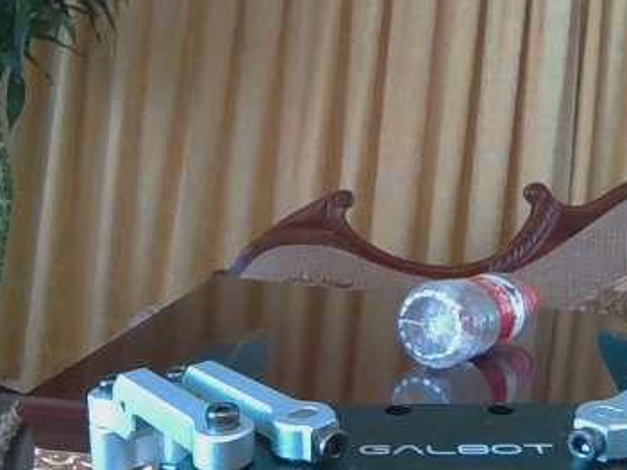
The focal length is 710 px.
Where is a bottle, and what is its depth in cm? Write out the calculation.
Position in the image: (456, 318)
Endpoints: (461, 279), (473, 357)
Size in pixels = sqrt((473 - 461)**2 + (357 - 279)**2) = 79 px
Actual size ~ 5.8 cm
Distance = focal length * actual size / size in pixels = 710 * 5.8 / 79 = 52.1 cm
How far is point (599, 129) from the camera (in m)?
2.589
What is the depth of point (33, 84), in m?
2.455
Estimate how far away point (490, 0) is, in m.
2.539
